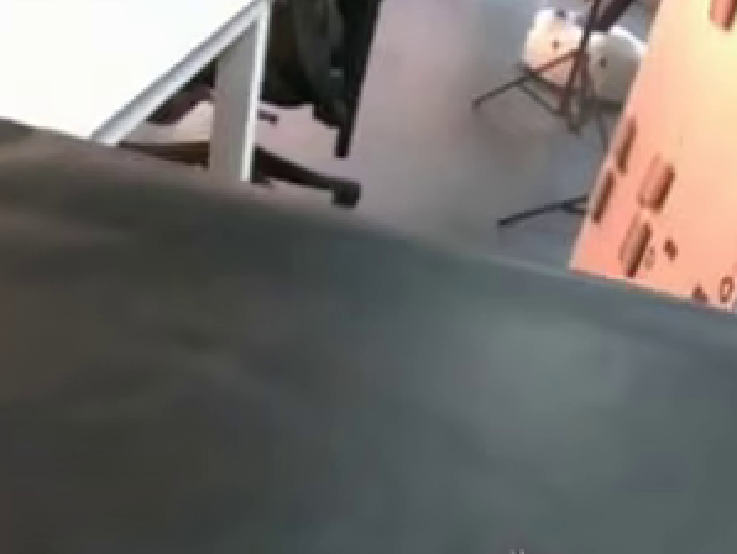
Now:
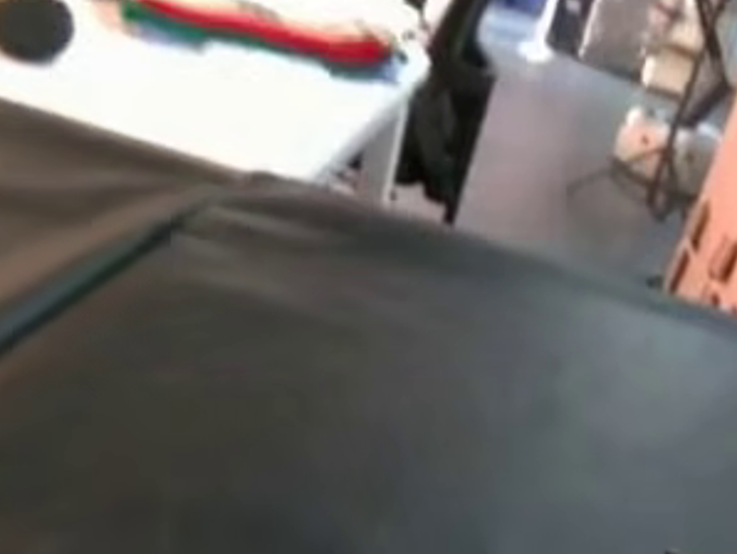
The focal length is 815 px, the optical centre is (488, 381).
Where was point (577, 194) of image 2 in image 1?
[484, 107]
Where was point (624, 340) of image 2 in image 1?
[583, 378]
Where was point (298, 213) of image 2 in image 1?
[39, 183]
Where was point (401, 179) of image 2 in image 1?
[275, 98]
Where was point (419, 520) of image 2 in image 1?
out of view
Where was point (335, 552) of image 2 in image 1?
out of view
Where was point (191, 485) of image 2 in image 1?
out of view
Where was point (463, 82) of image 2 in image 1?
out of view
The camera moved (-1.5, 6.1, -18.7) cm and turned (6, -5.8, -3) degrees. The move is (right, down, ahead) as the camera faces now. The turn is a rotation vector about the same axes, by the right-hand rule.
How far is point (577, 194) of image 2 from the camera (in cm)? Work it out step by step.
Match in image 1: (484, 107)
Lens distortion: small
Without the rotation = (484, 107) rotated by (-6, 5.8, 3) degrees = (578, 200)
Parallax in y = 200 - 194 = 6 px, too small to triangulate
Estimated depth ≈ 330.4 cm
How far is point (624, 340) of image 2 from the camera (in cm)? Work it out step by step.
Match in image 1: (583, 378)
Lens distortion: small
Without the rotation = (583, 378) rotated by (-6, 5.8, 3) degrees = (666, 472)
Parallax in y = 472 - 340 = 132 px
Pixels from centre = 472 - 381 = 91 px
Depth = (focal length * move down - pixels from centre * move ahead) / parallax = (815 * 6.1 - 91 * (-18.7)) / 132 = (4971.5 - (-1701.7)) / 132 = 6673.2 / 132 = 50.6 cm
